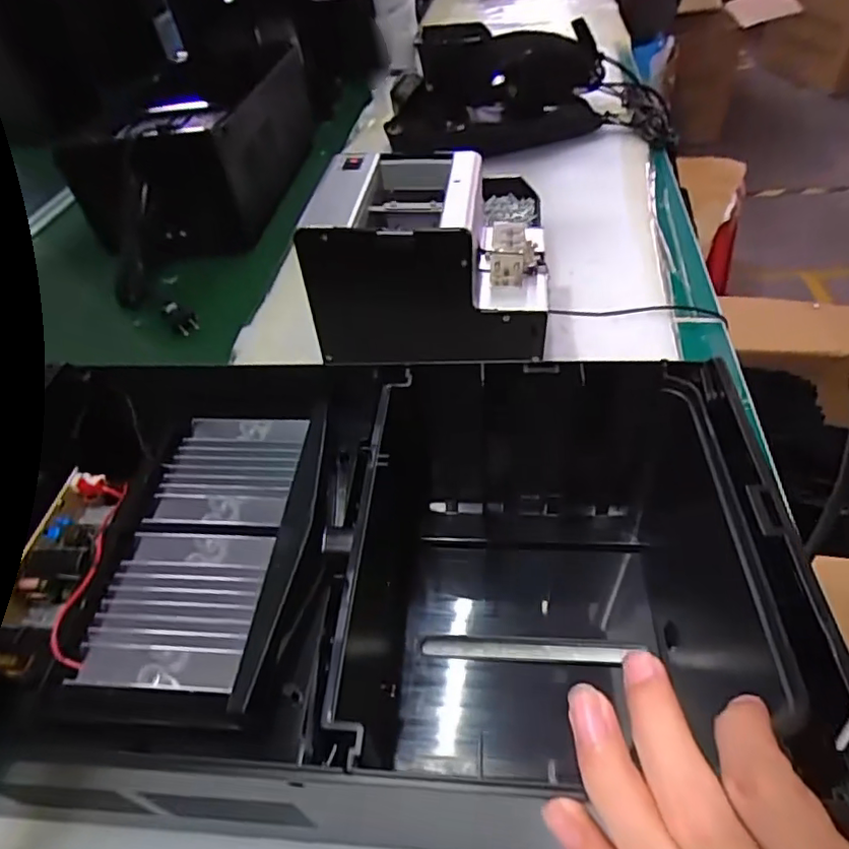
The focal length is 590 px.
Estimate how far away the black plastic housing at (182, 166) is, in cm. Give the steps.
Opposite edges: (53, 148), (311, 146)
Actual span ≈ 34.8 cm
Span in the image = √((311 − 53)² + (148 − 146)²) = 258 px
Distance from the camera = focal length × actual span ÷ span in the image = 590 × 34.8 ÷ 258 = 79.6 cm
